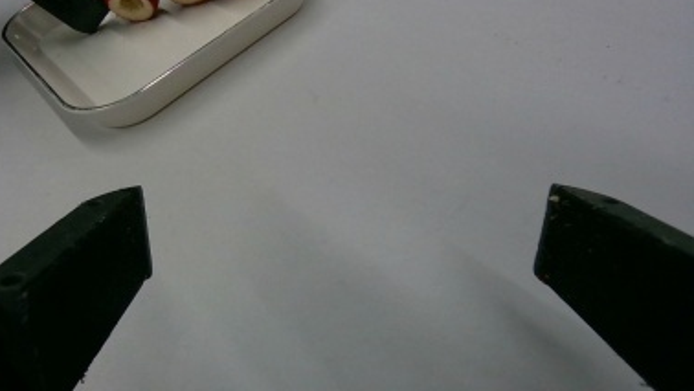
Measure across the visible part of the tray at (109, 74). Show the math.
Physical span ≈ 13.6 cm
Opposite edges: (29, 76), (290, 15)
Span in the image = √((290 − 29)² + (76 − 15)²) = 268 px
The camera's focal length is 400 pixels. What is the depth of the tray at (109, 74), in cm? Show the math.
Depth = focal length × physical span / span in the image = 400 × 13.6 / 268 = 20.3 cm
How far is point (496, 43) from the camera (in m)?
0.175
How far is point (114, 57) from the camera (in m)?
0.223
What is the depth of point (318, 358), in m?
0.110
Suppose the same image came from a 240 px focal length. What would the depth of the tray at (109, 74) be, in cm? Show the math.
Depth = focal length × physical span / span in the image = 240 × 13.6 / 268 = 12.2 cm
